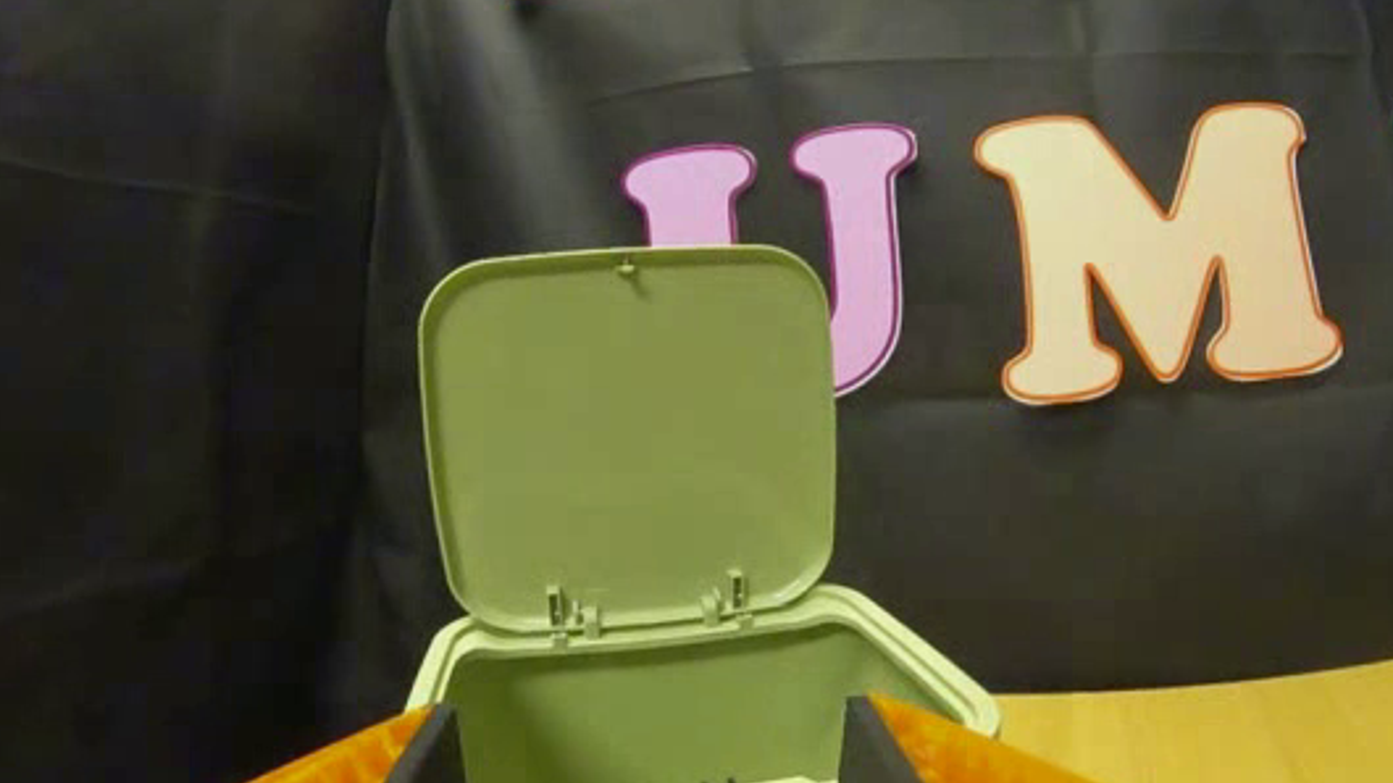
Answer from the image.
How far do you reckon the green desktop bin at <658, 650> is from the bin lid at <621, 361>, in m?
0.169
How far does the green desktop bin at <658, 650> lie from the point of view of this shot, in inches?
15.4
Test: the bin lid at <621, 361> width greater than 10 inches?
No.
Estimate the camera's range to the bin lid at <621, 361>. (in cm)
37.2
